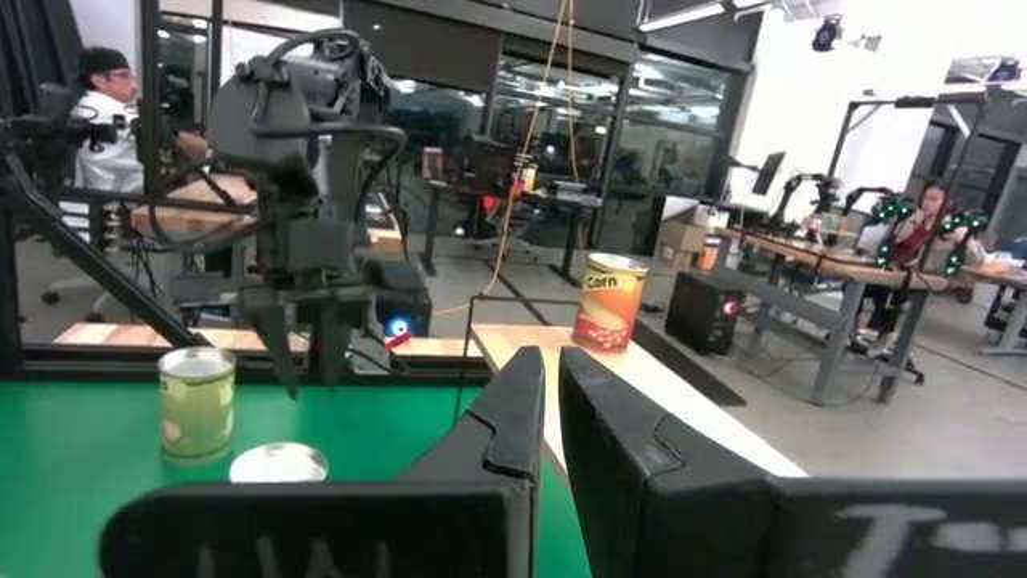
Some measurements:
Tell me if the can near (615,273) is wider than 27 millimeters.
yes
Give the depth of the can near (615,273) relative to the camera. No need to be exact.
~562 millimeters
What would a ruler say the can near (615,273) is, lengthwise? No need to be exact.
~104 millimeters
